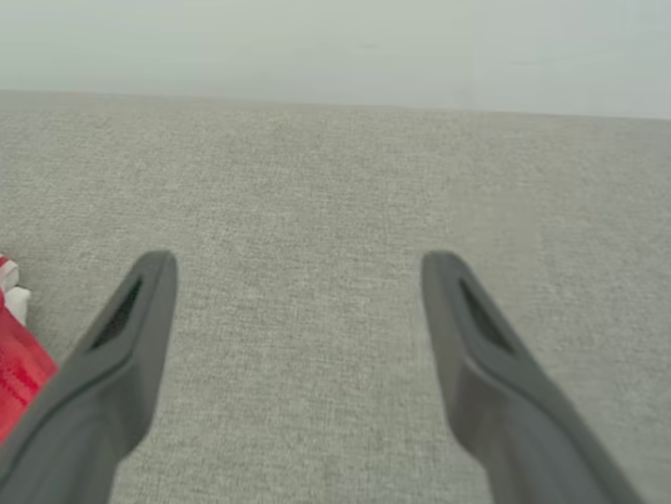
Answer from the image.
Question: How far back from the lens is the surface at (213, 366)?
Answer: Approximately 23.8 cm.

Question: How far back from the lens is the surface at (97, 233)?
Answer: Approximately 29.6 cm.

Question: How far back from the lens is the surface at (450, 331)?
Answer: Approximately 9.1 cm.

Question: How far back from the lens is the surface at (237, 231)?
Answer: Approximately 30.1 cm.

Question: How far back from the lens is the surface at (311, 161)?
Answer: Approximately 36.0 cm.

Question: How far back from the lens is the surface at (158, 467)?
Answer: Approximately 20.7 cm.

